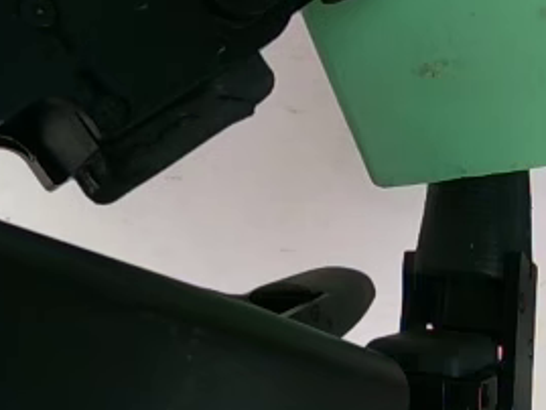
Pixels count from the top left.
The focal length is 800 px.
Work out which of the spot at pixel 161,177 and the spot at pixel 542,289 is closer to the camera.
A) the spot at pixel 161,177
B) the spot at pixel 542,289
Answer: A
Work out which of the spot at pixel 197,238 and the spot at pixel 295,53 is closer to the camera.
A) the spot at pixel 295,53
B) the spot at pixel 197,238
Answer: A
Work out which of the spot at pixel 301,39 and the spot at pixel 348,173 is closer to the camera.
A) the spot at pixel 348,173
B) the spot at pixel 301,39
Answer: B
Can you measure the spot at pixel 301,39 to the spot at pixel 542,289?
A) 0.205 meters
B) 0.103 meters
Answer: A
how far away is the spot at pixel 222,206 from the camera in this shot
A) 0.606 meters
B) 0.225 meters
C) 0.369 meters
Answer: C
